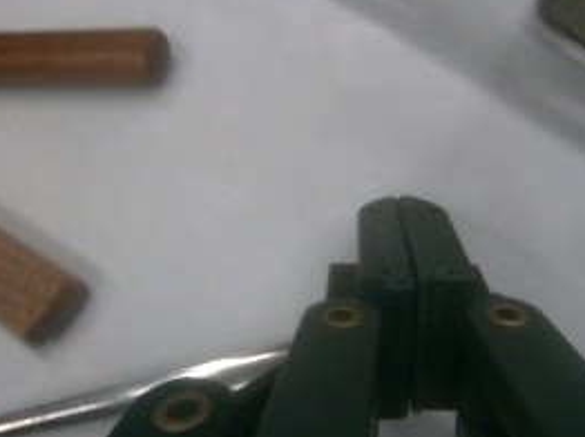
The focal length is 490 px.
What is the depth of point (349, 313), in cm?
6.9
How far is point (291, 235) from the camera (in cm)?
11.9
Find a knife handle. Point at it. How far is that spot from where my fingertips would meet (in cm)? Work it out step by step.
Where the fingertips would meet: pixel (392, 231), depth: about 11.2 cm
Knife handle: pixel (88, 56), depth: about 12.9 cm
Forward = object depth - fingertip depth = 12.9 - 11.2 = 1.7 cm
Right of the fingertips: about -8.0 cm
Down from the fingertips: about -4.6 cm
Total distance = sqrt(forward^2 + right^2 + down^2) = sqrt(1.7^2 + (-8.0)^2 + (-4.6)^2) = 9.4 cm
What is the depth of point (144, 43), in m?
0.13
